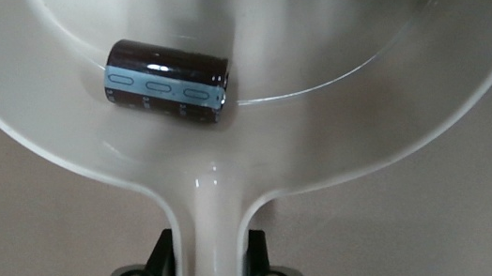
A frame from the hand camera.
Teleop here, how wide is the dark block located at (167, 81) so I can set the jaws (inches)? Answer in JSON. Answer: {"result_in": 1.1}
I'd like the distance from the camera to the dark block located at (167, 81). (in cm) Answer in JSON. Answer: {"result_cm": 15.6}
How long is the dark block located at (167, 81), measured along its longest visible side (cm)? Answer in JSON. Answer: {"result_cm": 5.3}
